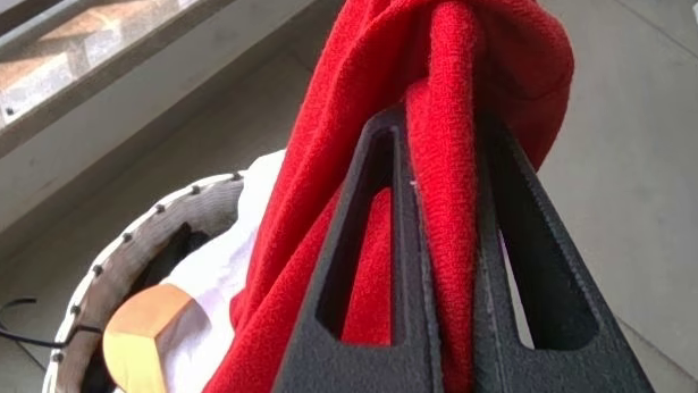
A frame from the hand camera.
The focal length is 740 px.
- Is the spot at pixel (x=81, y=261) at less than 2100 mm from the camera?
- Yep.
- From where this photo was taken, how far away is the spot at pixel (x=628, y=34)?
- ~56.5 in.
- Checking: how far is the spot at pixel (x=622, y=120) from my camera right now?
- ~52.3 in.
